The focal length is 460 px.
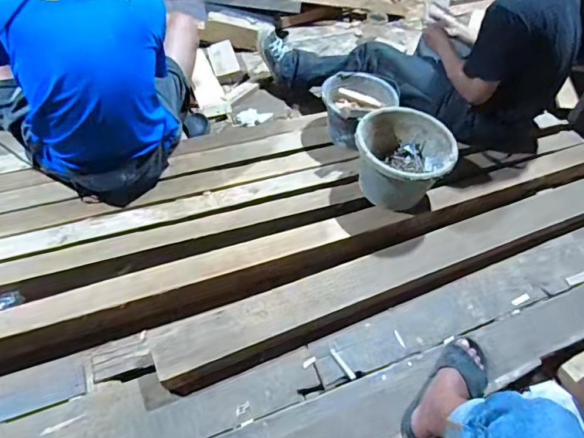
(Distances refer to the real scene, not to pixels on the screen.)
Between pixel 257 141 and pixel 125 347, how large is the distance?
2.233 feet

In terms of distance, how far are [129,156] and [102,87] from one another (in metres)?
0.186

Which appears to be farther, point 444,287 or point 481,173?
point 481,173

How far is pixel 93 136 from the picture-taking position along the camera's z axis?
1111mm

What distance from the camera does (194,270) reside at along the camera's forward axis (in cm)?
123.2

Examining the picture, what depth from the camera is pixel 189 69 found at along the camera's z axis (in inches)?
55.34

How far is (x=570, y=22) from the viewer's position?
46.91 inches

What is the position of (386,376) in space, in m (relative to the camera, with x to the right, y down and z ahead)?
(0.235, 0.384, 1.162)

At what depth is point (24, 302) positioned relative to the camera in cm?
112.5

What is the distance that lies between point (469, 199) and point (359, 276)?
1.532 ft

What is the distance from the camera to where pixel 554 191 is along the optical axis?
150.1 cm

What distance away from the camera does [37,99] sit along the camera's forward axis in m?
1.041

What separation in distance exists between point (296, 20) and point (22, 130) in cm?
126.4

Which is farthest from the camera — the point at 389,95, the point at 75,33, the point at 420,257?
the point at 389,95

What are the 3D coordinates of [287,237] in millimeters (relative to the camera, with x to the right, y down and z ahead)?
(-10, 49, 1299)

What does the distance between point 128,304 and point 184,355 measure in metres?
0.243

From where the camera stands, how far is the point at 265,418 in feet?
3.564

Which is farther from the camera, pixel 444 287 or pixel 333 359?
pixel 444 287

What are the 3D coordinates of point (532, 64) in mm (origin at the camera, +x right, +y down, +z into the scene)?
(700, -450, 1261)

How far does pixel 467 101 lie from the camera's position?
54.73 inches

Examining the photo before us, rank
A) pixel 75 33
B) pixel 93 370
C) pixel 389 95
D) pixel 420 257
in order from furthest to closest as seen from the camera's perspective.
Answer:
1. pixel 389 95
2. pixel 420 257
3. pixel 93 370
4. pixel 75 33

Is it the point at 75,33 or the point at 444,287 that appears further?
the point at 444,287

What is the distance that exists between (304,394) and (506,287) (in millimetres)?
665
